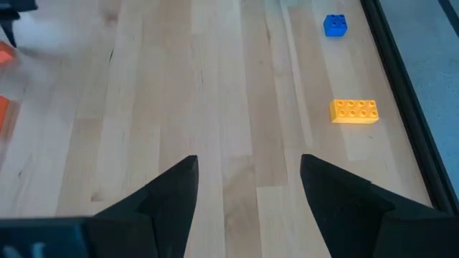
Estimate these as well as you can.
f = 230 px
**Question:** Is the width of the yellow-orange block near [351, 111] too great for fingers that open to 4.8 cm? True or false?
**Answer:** false

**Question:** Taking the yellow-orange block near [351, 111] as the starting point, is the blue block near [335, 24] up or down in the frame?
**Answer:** up

